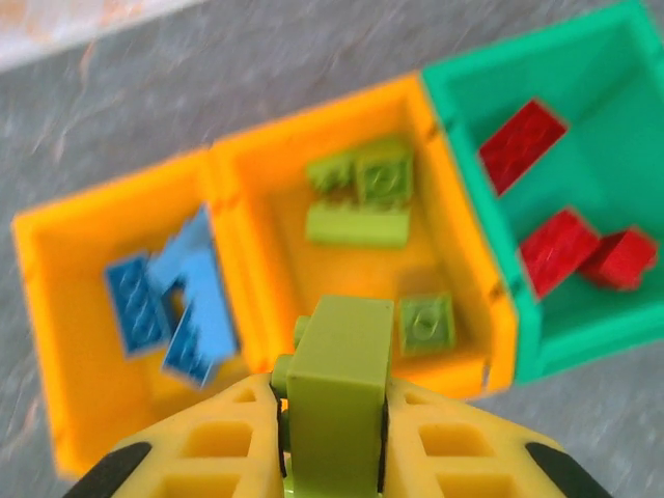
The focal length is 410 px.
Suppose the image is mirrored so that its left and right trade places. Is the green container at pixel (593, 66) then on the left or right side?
Left.
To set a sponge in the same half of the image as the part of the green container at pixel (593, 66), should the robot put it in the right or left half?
Right.
